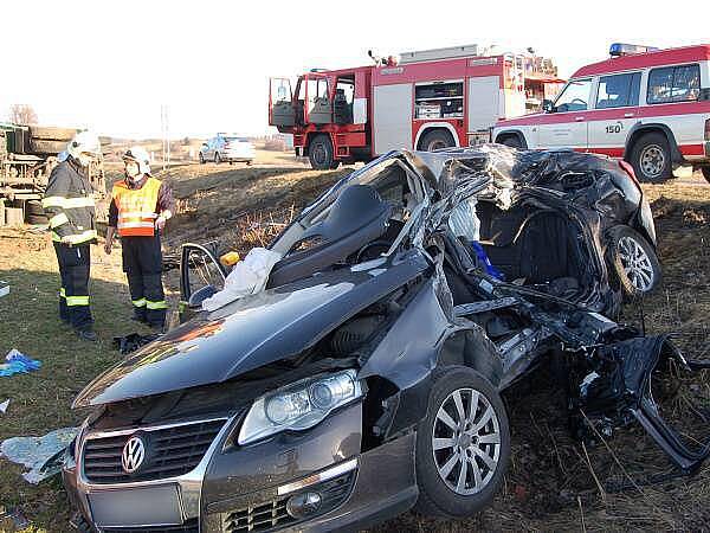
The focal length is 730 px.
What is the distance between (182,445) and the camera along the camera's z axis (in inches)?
105

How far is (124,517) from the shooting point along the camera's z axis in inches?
108

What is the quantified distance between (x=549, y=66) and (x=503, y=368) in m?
14.6

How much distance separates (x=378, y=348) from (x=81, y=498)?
1336 millimetres

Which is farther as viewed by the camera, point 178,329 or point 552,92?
point 552,92

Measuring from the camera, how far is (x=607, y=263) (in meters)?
5.33

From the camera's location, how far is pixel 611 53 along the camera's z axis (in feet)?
41.1

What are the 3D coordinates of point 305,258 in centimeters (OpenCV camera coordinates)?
(-27, -4, 395)

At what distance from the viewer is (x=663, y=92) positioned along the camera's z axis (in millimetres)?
11531

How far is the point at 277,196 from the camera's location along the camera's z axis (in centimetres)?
1538

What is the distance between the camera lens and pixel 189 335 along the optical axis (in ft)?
11.0

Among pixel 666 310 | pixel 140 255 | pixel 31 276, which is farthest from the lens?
pixel 31 276

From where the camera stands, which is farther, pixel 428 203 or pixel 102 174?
pixel 102 174

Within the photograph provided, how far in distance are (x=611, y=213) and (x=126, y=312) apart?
5.14m

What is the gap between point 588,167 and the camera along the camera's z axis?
18.8ft

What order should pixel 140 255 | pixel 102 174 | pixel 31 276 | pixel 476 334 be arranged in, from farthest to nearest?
1. pixel 102 174
2. pixel 31 276
3. pixel 140 255
4. pixel 476 334

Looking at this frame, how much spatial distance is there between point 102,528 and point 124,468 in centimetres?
30

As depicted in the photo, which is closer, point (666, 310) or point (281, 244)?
point (281, 244)

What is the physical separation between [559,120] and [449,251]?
952 cm

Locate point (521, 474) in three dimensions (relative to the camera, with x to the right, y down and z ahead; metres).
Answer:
(0.89, 1.11, 3.89)

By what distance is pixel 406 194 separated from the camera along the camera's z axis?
4359mm

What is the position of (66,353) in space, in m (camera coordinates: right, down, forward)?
(-2.49, 0.75, 6.32)

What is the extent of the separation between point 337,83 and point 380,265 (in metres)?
15.9
